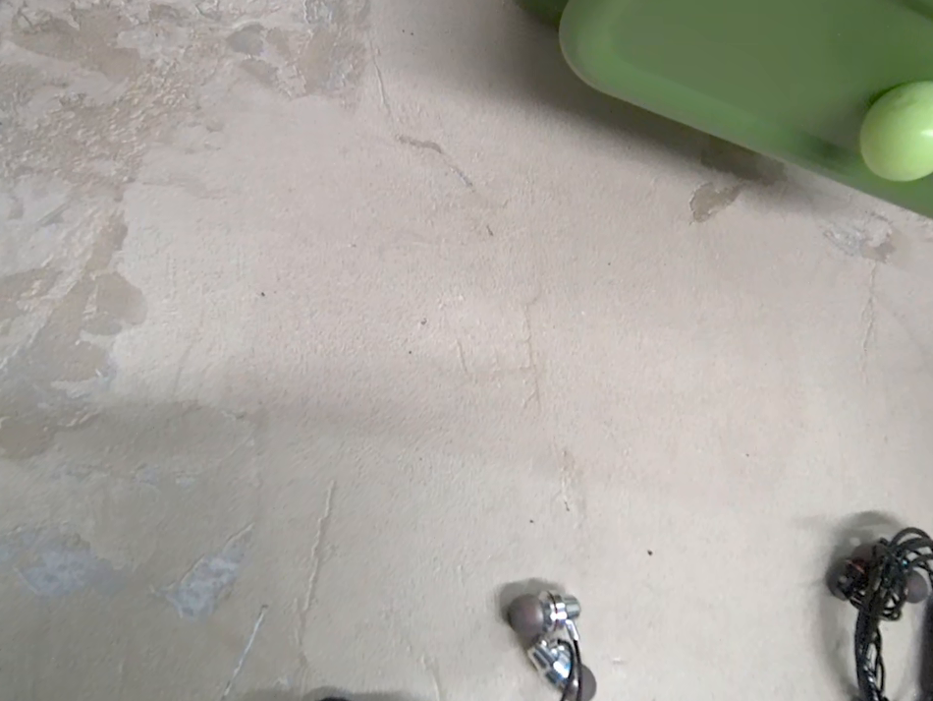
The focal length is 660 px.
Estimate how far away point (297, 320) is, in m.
0.214
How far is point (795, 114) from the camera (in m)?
0.189
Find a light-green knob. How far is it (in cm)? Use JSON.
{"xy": [909, 130], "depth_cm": 17.1}
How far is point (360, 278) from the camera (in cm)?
22.6
